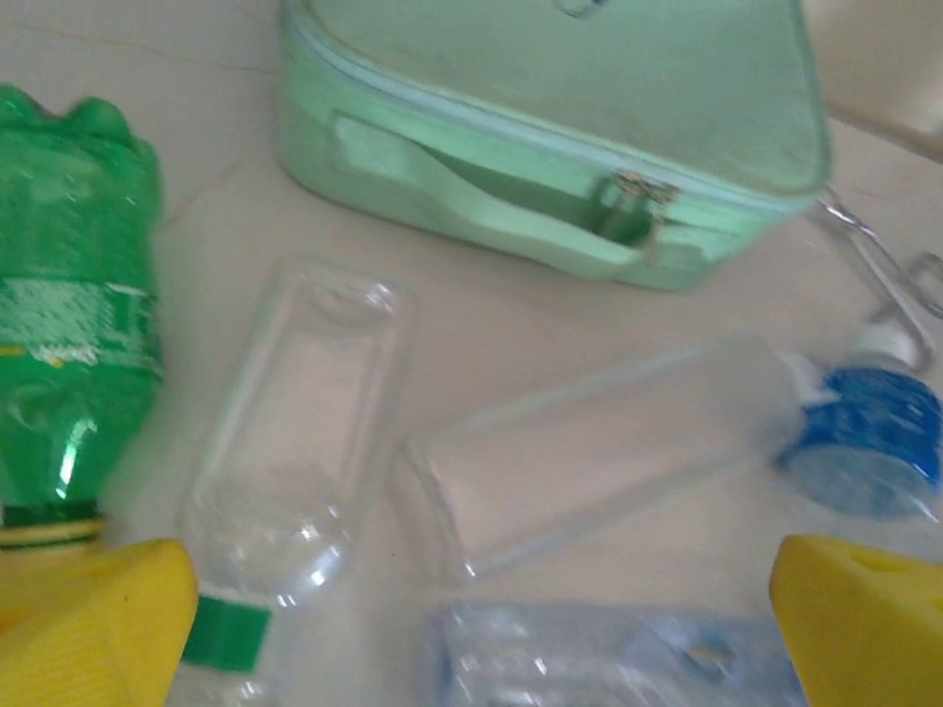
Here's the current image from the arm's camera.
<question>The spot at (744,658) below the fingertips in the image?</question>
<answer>yes</answer>
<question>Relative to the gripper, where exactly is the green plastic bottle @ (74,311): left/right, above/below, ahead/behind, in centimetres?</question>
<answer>12.6 cm left / 0.6 cm up / 9.7 cm forward</answer>
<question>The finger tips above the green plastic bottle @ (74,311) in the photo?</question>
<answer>no</answer>
